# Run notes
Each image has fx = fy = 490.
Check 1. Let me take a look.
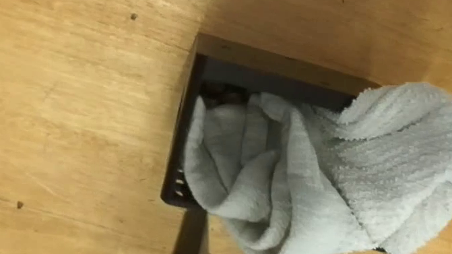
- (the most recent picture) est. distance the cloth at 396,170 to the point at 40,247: 29.1 cm
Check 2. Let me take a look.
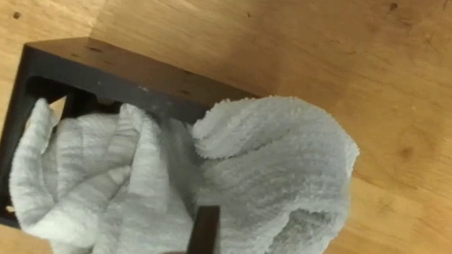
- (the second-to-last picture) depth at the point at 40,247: 39.5 cm
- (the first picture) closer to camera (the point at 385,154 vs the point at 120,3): the point at 385,154
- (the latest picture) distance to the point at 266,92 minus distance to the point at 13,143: 13.1 cm
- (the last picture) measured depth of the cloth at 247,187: 20.5 cm
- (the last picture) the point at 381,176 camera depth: 36.7 cm
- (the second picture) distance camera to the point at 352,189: 36.8 cm
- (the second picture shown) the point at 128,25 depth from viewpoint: 33.4 cm
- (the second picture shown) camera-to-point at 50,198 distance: 21.4 cm
